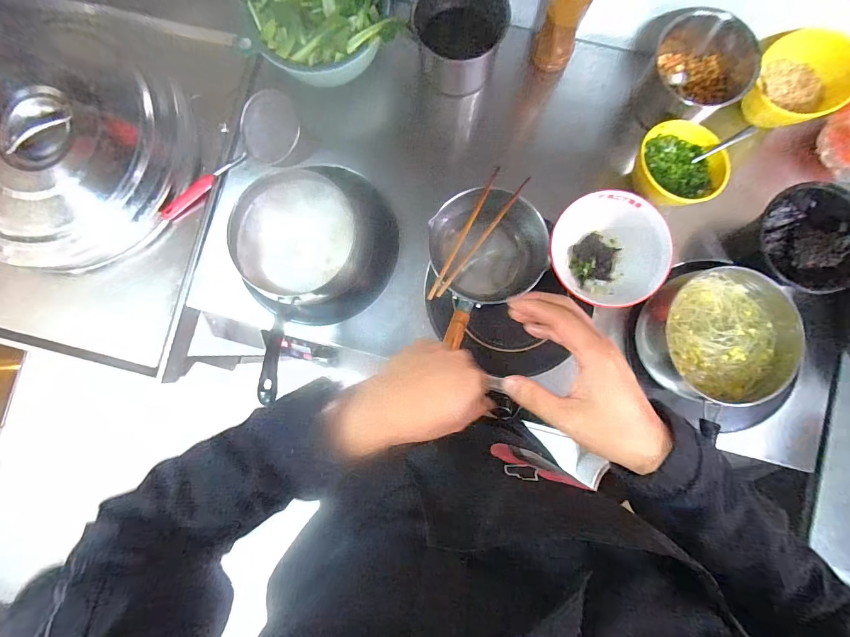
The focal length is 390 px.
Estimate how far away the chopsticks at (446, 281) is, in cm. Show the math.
Edges: (528, 177), (438, 297)
Actual size: about 22.7 cm
Size in pixels = sqrt((528 - 438)^2 + (297 - 177)^2) = 150 px
Depth = focal length * actual size / size in pixels = 390 * 22.7 / 150 = 59.0 cm
